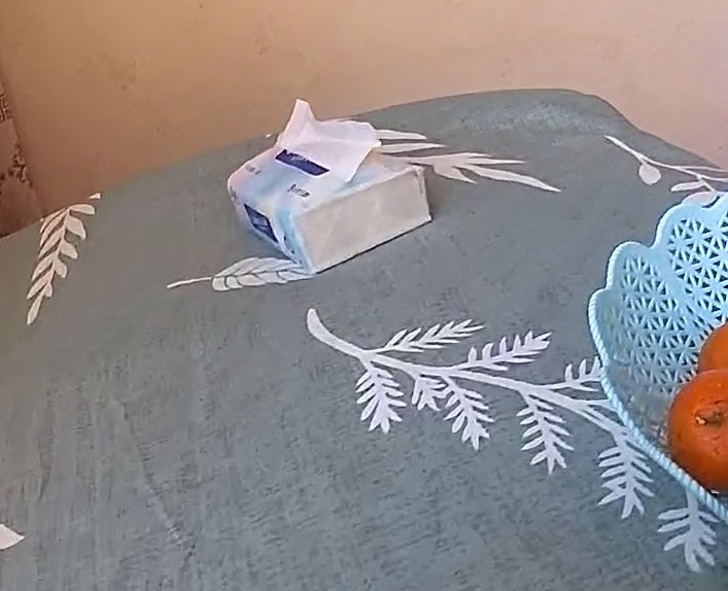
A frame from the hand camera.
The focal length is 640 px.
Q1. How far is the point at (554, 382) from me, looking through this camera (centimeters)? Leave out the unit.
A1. 26.6

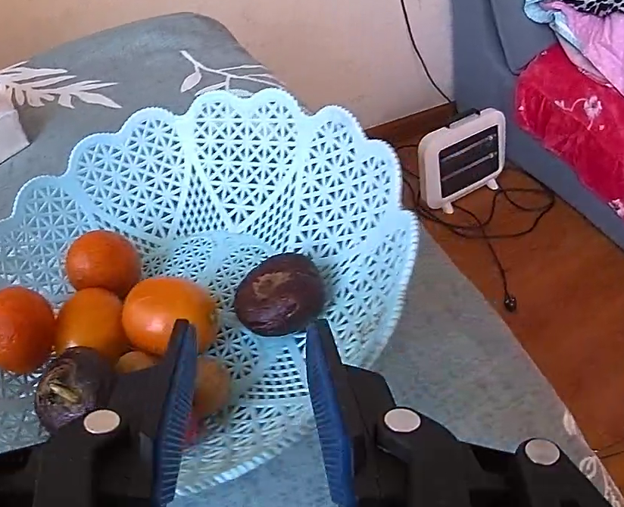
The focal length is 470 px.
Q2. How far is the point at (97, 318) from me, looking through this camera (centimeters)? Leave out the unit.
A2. 18.8

